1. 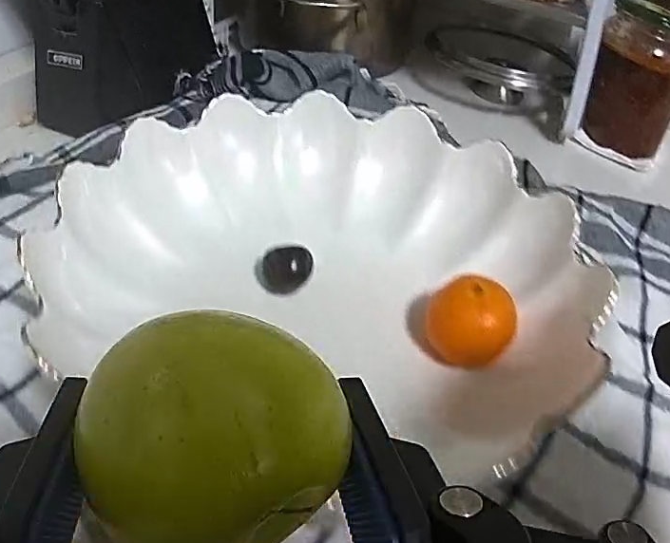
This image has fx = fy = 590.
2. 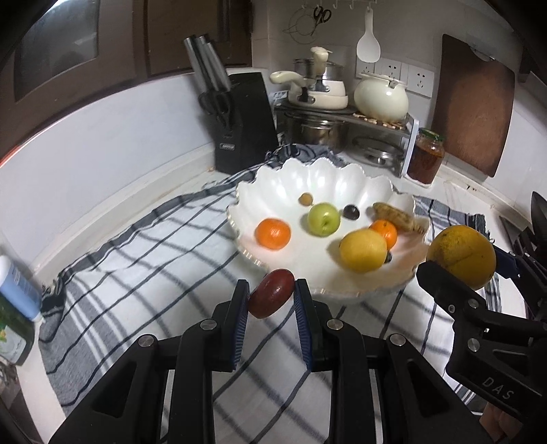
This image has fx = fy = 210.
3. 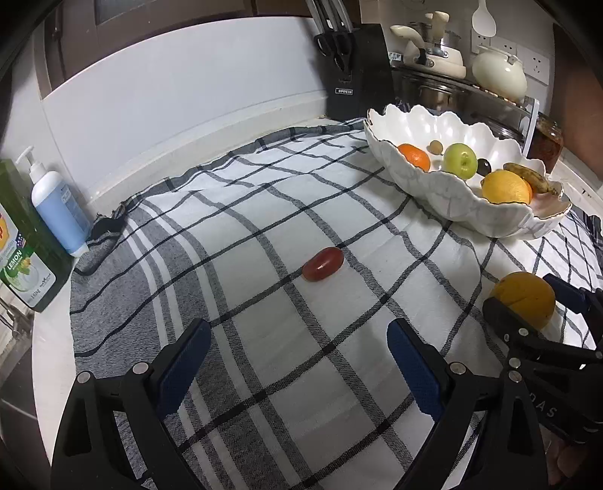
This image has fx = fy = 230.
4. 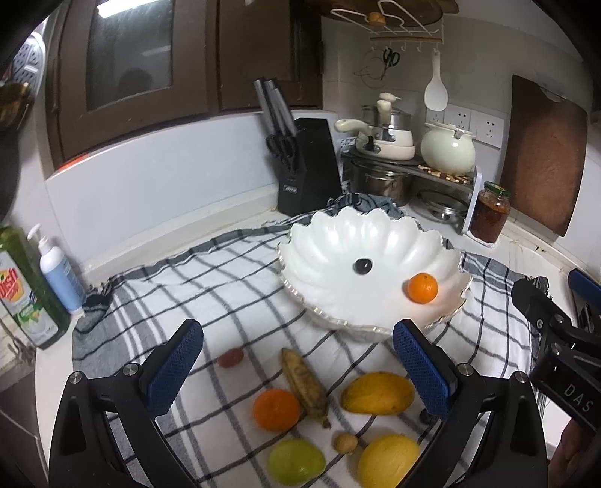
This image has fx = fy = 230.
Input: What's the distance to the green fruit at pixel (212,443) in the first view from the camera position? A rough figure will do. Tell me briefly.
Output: Maybe 8 cm.
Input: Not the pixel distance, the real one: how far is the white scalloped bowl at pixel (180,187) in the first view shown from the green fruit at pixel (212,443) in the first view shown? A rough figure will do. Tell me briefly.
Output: That's roughly 28 cm.
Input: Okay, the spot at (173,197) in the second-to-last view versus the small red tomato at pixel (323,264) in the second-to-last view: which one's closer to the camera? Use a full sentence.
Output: It looks like the small red tomato at pixel (323,264) in the second-to-last view is nearer.
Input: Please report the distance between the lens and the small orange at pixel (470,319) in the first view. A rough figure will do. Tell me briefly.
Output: It's about 28 cm away.
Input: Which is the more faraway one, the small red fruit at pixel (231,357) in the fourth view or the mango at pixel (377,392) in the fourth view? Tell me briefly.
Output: The small red fruit lies farther out.
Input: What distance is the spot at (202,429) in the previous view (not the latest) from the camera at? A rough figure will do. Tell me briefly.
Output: I'd estimate 11 cm.
